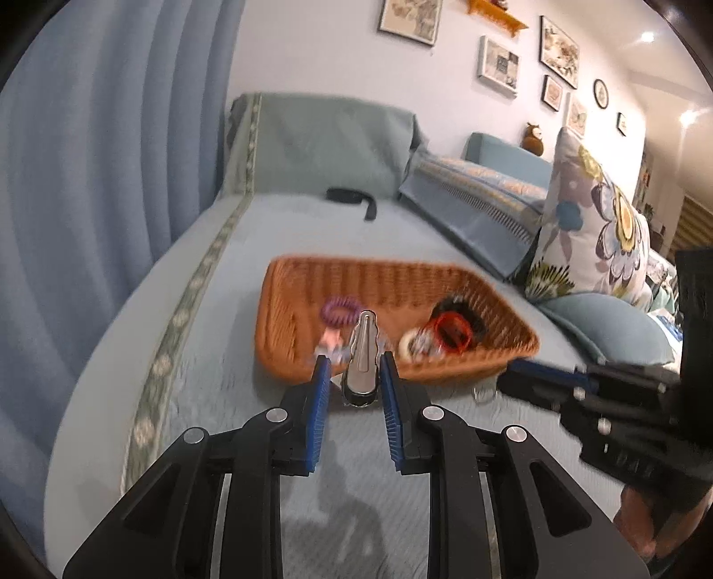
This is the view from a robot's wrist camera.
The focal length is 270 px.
Find out if the surface at (391,155) is farther than 560 millimetres from the camera
Return a boolean.
Answer: True
Is the surface at (295,425) at a shallower depth than the surface at (455,225)? Return a boolean.
Answer: True
How far into the scene is the surface at (424,265), counting from the camera in mm? Just the number.
Answer: 373
Who's farther from the camera here, the surface at (461,413) or the surface at (420,459)?
Answer: surface at (461,413)
please estimate depth for the surface at (223,253)
Measure in mm. Just the number.
Answer: 475
Give an estimate of the distance between the surface at (455,225) and the surface at (420,459). Measure in mm. Just the number.
Answer: 794
Between the surface at (295,425) and the surface at (391,155), how far is it in mm? Just the number.
Answer: 1187
